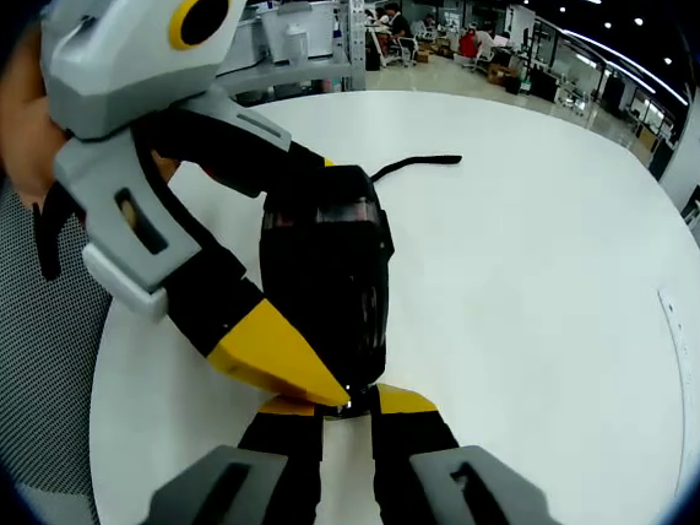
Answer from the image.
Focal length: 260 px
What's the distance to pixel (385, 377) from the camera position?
Looks like 126 mm.
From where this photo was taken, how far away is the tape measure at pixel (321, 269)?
It's 81 mm away.
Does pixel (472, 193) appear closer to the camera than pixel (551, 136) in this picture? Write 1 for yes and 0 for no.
1
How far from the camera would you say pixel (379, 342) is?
Somewhere near 96 mm.
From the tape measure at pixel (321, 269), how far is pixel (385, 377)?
Somewhere around 79 mm.
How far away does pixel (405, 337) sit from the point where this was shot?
Roughly 138 mm.
